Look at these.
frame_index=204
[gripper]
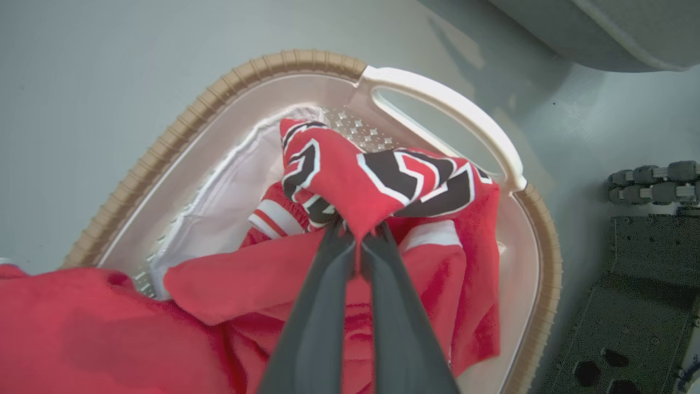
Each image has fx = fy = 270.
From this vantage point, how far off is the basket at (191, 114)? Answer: around 13.5 cm
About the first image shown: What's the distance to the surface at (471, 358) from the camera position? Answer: around 16.0 cm
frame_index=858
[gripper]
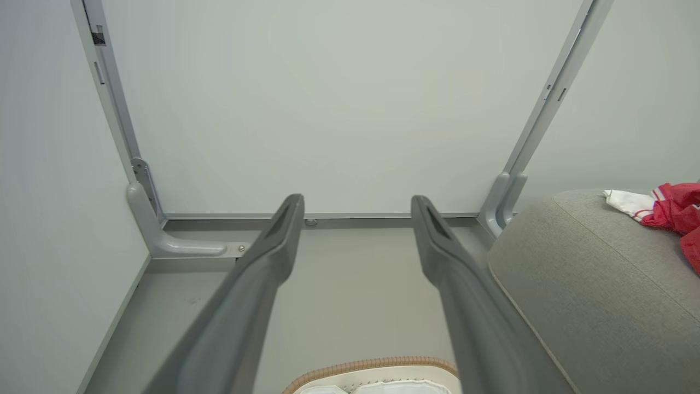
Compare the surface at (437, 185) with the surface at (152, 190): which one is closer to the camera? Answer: the surface at (152, 190)
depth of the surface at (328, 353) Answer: around 53.5 cm
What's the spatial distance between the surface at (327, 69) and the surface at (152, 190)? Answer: around 50.1 cm
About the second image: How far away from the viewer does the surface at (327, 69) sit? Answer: around 55.3 cm
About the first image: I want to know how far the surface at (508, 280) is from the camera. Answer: around 17.8 cm
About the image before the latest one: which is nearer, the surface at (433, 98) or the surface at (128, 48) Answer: the surface at (433, 98)
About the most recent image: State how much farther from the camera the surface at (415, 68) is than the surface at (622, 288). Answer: around 20.3 cm
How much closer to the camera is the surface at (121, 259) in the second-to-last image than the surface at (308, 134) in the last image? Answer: 48.4 cm
